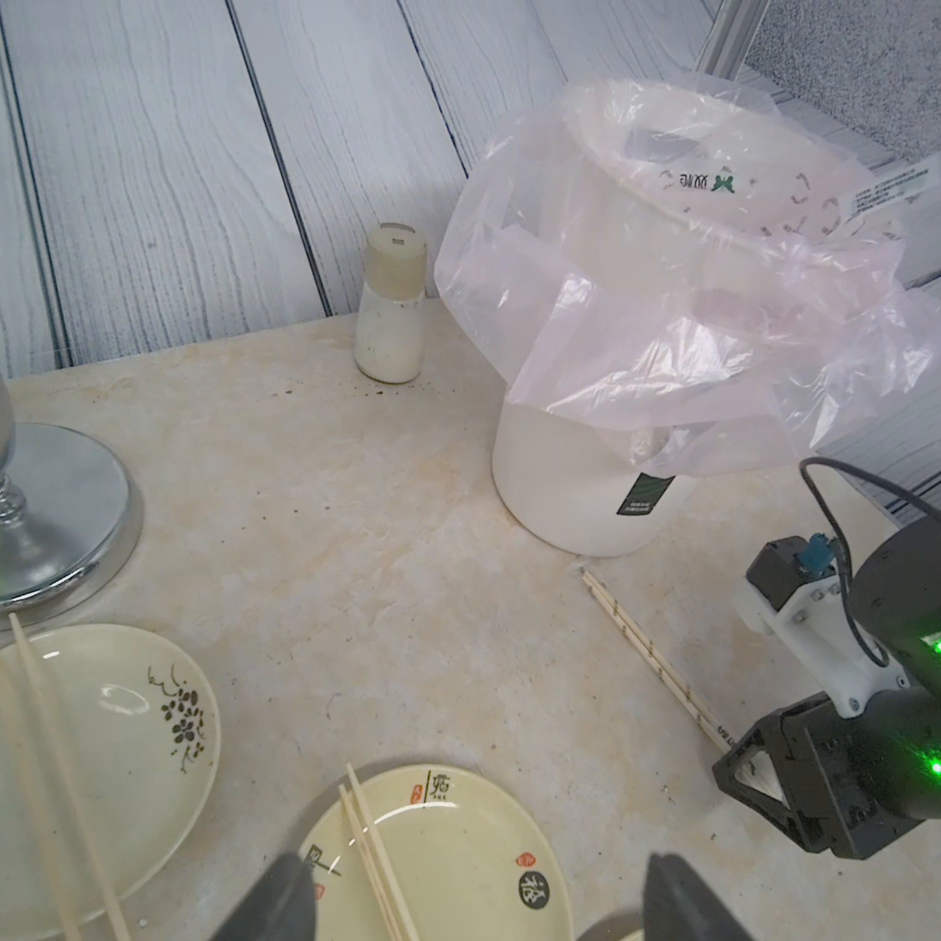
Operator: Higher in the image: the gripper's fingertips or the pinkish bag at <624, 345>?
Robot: the pinkish bag at <624, 345>
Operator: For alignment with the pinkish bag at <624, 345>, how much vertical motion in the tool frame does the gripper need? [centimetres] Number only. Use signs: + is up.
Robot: 4.4
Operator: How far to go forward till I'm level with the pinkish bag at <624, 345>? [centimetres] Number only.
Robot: 22.2
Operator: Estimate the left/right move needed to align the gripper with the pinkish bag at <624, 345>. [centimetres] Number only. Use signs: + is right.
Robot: 7.7
